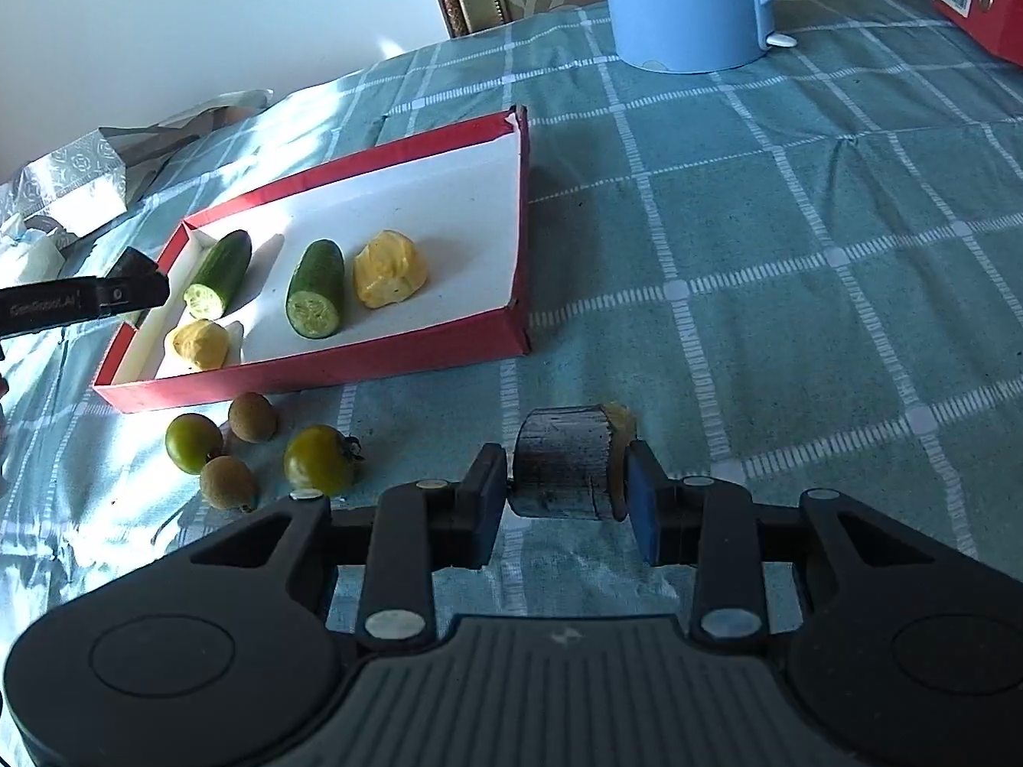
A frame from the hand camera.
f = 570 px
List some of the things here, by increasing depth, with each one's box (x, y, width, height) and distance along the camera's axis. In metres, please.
green tomato: [283, 424, 79, 72]; 0.234 m
brown round fruit: [200, 456, 57, 54]; 0.242 m
green tomato: [165, 413, 59, 62]; 0.257 m
brown round fruit: [228, 392, 51, 52]; 0.268 m
green cucumber piece: [285, 239, 60, 100]; 0.302 m
yellow potato chunk: [353, 229, 75, 80]; 0.311 m
yellow potato chunk: [166, 320, 64, 52]; 0.313 m
green cucumber piece: [184, 230, 68, 90]; 0.345 m
red white box: [93, 107, 436, 305]; 0.384 m

